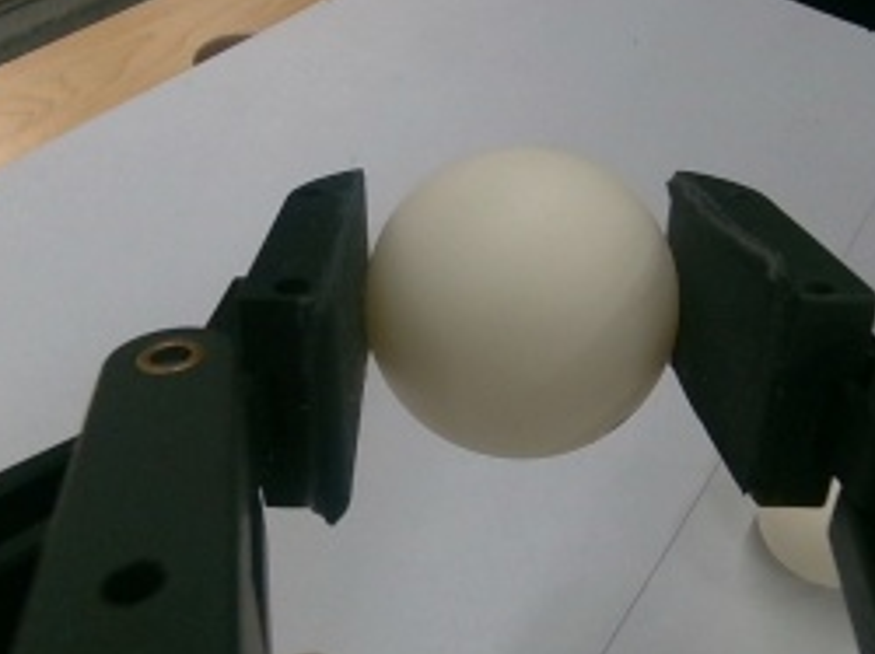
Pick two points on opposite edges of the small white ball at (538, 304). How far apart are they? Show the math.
Actual size ≈ 4.2 cm
Opposite edges: (369, 304), (677, 304)
Apparent size = 677 − 369 = 308 px
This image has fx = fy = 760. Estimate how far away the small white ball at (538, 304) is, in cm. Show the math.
Distance = focal length × actual size / apparent size = 760 × 4.2 / 308 = 10.4 cm
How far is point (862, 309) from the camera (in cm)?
7.9
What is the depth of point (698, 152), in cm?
36.3
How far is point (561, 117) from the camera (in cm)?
37.2
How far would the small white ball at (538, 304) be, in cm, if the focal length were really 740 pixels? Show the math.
Distance = focal length × actual size / apparent size = 740 × 4.2 / 308 = 10.1 cm
